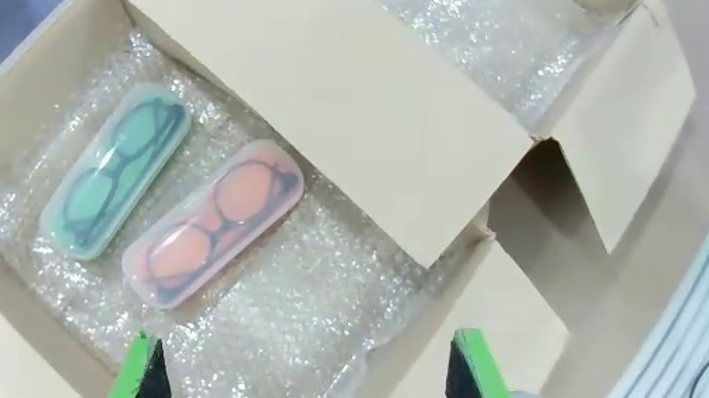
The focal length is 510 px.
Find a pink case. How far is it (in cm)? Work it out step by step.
Position in the image: (192, 243)
Opposite edges: (135, 291), (291, 157)
Span in pixels = √((291 − 135)² + (291 − 157)²) = 206 px
Physical span ≈ 17.4 cm
Depth = focal length × physical span ÷ span in pixels = 510 × 17.4 ÷ 206 = 43.1 cm
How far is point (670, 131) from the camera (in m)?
0.385
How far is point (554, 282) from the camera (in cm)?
40.9
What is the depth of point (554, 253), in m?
0.415
